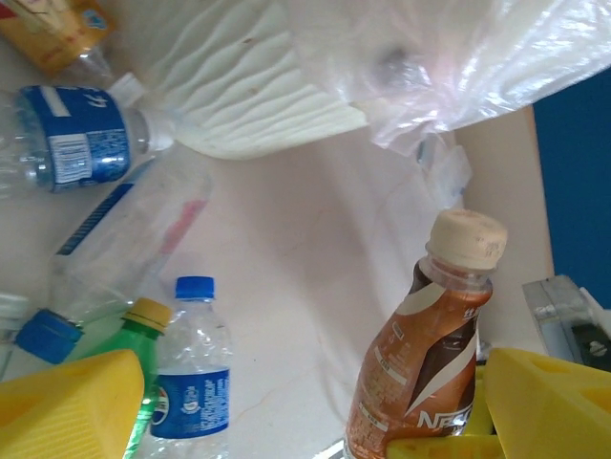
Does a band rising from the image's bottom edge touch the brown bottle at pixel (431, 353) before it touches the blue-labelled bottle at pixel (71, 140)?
yes
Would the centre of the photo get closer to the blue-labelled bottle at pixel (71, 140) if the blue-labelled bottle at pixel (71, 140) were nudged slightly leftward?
no
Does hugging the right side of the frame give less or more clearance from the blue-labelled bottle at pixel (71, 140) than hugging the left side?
more
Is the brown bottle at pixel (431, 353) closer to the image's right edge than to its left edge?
yes
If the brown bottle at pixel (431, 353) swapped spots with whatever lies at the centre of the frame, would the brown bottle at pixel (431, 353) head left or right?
left
